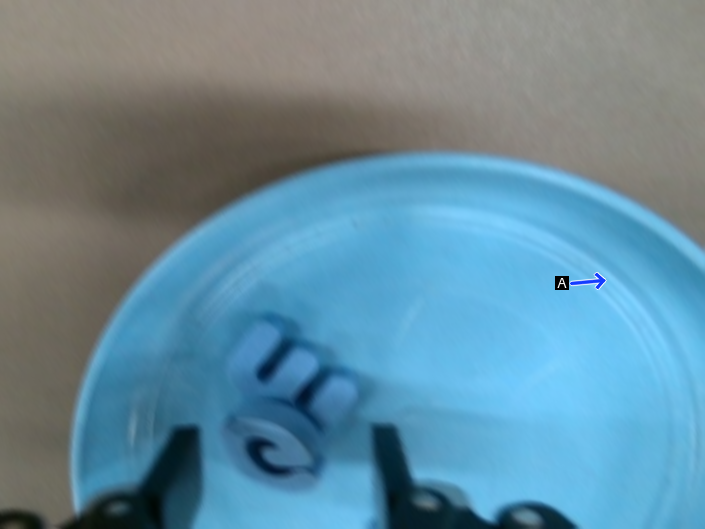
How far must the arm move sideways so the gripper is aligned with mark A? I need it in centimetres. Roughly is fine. Right: 9cm
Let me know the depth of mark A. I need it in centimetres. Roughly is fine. 15cm
